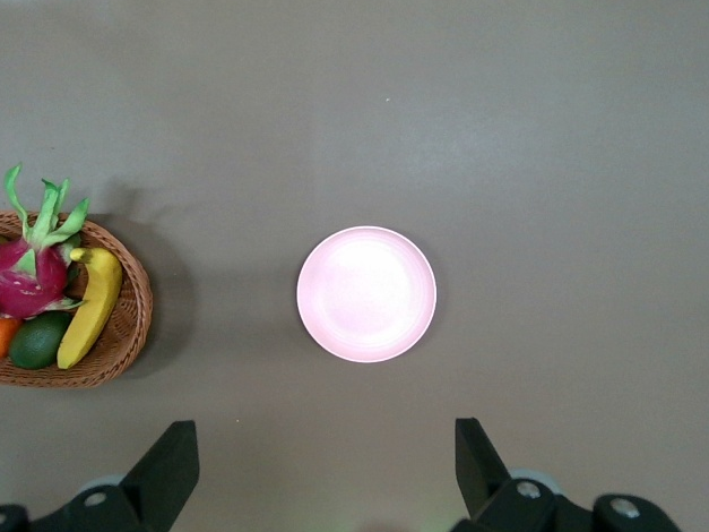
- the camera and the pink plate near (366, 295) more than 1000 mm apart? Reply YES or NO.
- NO
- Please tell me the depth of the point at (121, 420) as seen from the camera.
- approx. 685 mm
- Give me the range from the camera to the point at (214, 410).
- approx. 677 mm
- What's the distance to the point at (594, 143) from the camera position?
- approx. 598 mm
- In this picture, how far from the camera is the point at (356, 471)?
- approx. 684 mm
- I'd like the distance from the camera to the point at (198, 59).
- approx. 599 mm
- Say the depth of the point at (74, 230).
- approx. 555 mm
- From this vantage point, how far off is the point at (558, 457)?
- approx. 669 mm
